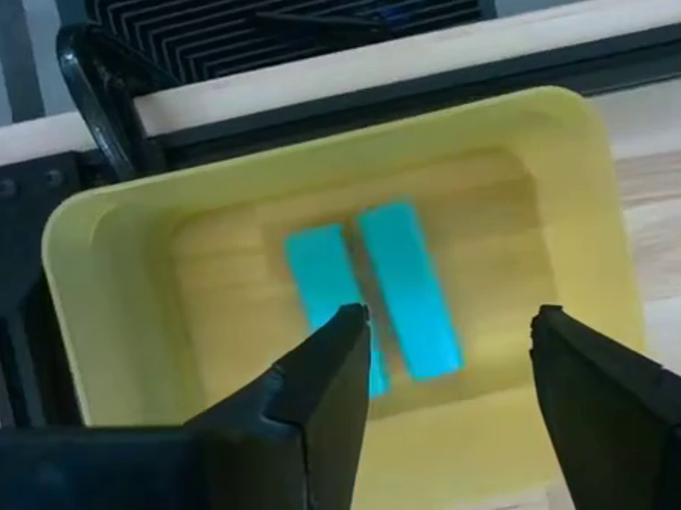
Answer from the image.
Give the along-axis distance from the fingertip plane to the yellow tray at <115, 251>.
80 millimeters.

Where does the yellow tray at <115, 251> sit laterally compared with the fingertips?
123 millimeters left.

